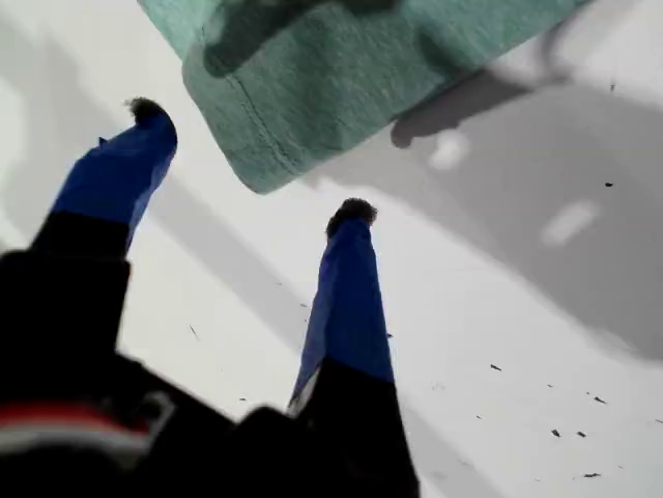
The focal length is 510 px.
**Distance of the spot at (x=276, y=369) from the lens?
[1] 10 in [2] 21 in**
[1]

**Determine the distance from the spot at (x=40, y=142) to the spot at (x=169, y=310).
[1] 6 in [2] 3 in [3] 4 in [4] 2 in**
[3]

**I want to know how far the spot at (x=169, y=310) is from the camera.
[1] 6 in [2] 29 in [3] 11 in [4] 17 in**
[3]

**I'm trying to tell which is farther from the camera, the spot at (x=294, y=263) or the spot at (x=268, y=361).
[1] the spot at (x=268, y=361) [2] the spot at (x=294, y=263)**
[1]

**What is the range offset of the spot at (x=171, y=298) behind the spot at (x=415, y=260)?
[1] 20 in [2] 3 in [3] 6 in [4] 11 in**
[2]

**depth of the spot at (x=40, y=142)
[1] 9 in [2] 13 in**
[1]

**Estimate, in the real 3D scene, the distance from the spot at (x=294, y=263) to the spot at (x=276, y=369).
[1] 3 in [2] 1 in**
[1]

